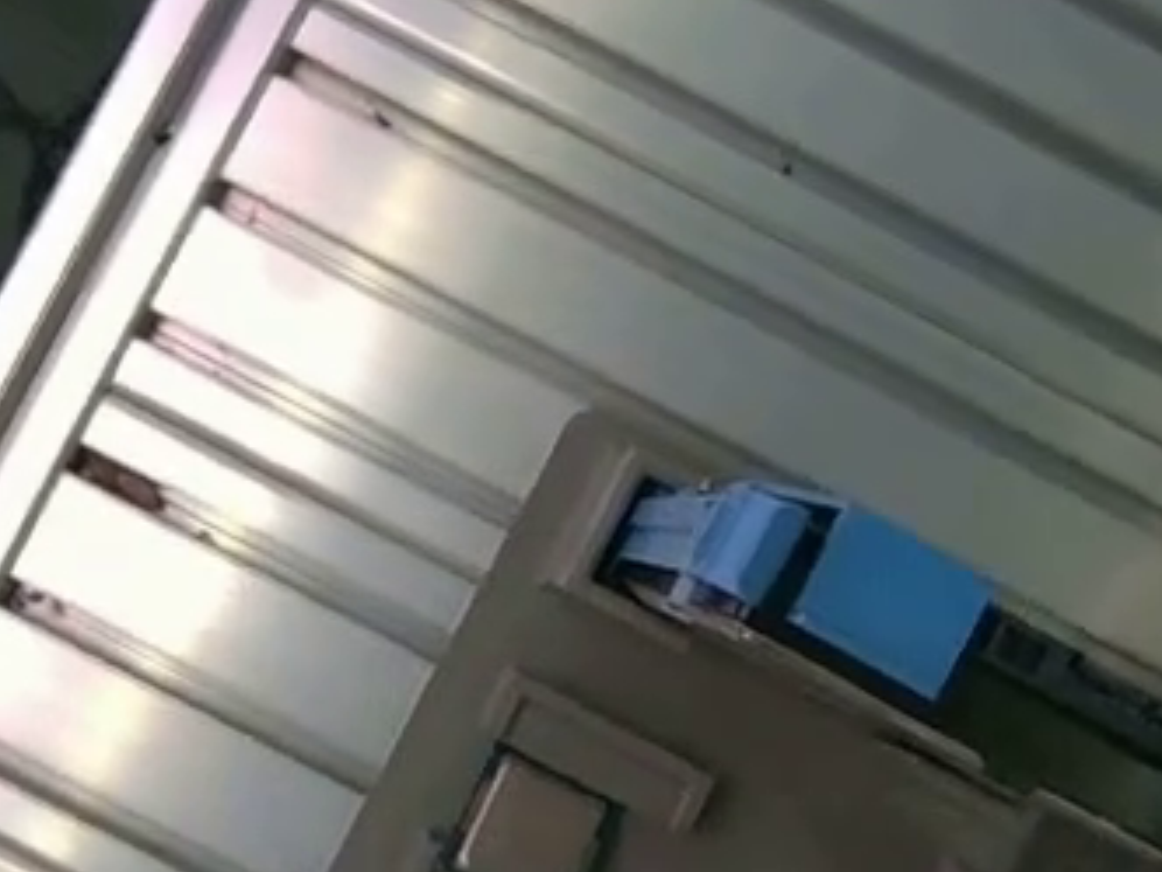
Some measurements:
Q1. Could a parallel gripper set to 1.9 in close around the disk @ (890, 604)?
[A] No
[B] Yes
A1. [B]

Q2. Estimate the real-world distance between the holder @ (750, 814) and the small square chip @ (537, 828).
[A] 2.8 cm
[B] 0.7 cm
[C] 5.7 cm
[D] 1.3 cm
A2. [C]

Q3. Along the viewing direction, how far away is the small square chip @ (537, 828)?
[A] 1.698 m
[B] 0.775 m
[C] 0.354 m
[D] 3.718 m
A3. [C]

